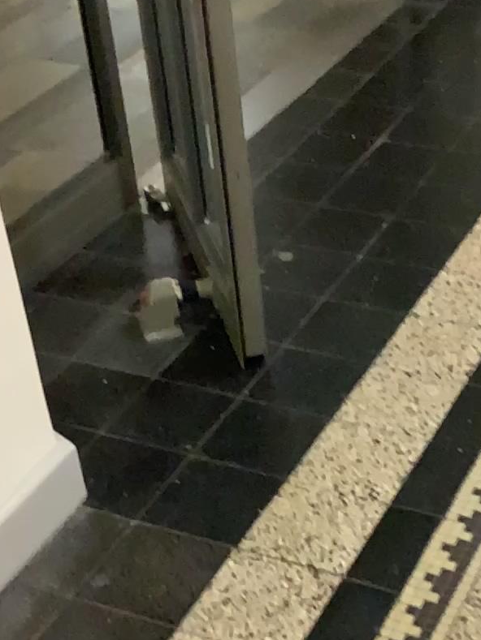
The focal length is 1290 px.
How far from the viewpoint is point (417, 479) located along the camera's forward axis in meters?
2.31

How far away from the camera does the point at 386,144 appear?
140 inches

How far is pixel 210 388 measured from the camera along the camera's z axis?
2.63 metres

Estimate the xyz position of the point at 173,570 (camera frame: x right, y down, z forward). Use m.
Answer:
(-0.11, 0.42, 2.18)

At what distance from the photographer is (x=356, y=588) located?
2092 mm

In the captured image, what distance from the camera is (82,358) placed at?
275 centimetres

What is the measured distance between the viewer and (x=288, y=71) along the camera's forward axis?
13.2 feet

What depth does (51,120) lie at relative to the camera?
3.86 metres

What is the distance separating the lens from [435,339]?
2.71 m

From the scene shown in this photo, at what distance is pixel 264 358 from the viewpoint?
8.87ft
